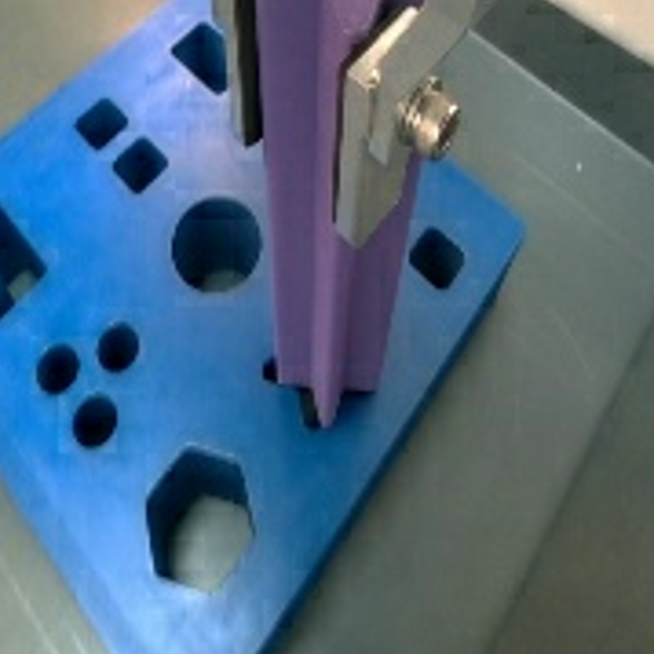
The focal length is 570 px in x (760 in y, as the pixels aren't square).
Between point (290, 246) and point (506, 107), the one that lies farther from the camera is point (506, 107).
The depth of point (593, 575) is 250 millimetres.
In the real scene, point (38, 374) and point (571, 604) are separated by 236 millimetres, point to point.
The distance between the lens and point (473, 633) is 264 millimetres.
From the lens, point (571, 604) is about 247 millimetres away.
The camera's distance to point (199, 327) comes out to 253 millimetres.
The image puts point (38, 374) at a depth of 240 millimetres.
